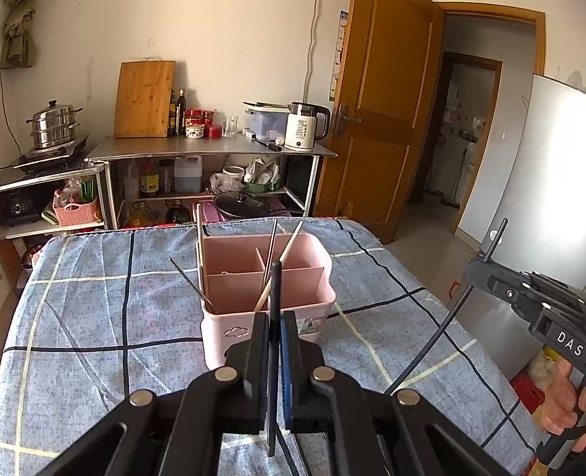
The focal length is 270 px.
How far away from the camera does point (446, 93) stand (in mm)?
2660

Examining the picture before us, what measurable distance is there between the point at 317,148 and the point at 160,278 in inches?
45.25

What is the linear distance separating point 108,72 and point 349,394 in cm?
167.9

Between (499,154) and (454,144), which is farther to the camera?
(454,144)

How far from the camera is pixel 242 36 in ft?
4.074

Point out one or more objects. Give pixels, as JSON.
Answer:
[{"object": "dark chopstick", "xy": [274, 299]}]

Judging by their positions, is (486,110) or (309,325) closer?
(309,325)

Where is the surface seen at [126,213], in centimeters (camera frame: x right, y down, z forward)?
(-91.4, -14.7, 131.4)

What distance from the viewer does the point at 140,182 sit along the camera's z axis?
1.312 m

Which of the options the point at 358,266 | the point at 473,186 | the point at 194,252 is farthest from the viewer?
the point at 473,186

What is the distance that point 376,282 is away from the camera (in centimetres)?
51.2

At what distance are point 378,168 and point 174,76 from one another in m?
1.363

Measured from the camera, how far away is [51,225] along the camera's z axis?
89.8 centimetres

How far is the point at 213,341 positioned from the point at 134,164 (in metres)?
1.328

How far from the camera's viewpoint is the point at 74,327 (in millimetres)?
286

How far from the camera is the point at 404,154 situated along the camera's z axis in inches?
68.01

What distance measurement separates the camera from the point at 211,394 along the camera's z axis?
0.067 m

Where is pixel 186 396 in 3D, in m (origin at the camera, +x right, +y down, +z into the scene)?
(-0.029, 0.045, 0.064)
